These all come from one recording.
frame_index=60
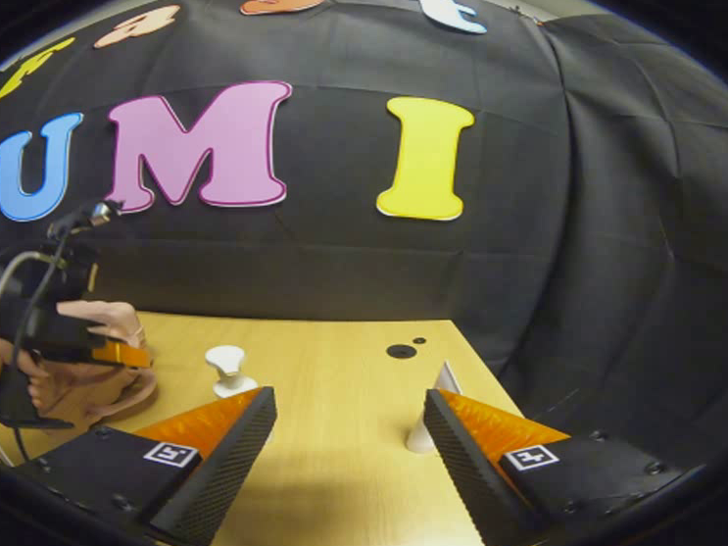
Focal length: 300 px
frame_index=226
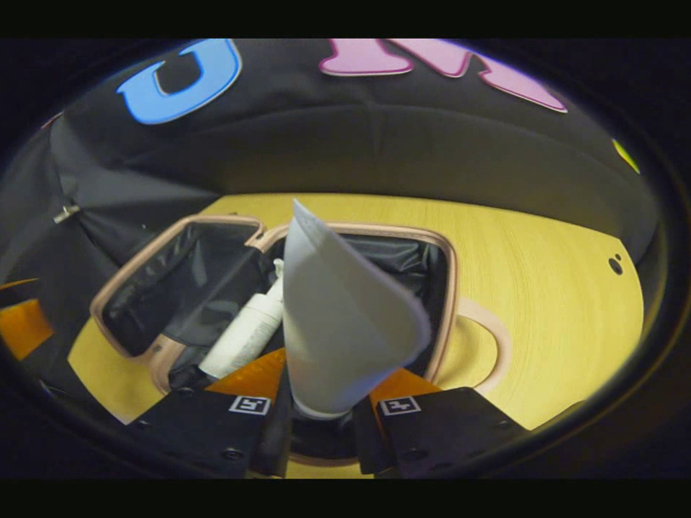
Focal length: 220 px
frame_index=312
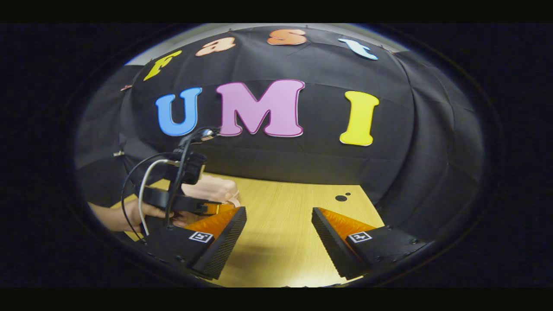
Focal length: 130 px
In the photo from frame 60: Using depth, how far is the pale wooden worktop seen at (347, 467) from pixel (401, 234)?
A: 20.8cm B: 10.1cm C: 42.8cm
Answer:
C
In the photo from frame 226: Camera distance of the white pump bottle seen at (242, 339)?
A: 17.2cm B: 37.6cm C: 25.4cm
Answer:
A
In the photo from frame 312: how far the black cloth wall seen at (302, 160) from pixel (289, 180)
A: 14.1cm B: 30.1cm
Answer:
A
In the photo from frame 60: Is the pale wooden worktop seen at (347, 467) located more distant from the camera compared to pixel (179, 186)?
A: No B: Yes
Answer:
A
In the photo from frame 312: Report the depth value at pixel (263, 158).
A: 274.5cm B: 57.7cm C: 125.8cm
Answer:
B
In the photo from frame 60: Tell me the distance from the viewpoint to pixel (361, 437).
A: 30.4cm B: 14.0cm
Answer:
A
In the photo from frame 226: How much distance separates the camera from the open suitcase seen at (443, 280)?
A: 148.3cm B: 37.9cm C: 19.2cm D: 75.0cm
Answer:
C
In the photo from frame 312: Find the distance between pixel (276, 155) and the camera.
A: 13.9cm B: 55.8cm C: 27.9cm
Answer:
B
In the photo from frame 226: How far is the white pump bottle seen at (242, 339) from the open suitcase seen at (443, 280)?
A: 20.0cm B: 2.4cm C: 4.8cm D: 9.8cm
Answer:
A
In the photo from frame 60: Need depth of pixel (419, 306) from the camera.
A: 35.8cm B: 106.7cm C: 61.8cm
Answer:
C
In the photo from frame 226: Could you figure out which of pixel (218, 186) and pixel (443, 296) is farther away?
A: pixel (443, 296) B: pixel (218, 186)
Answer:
B
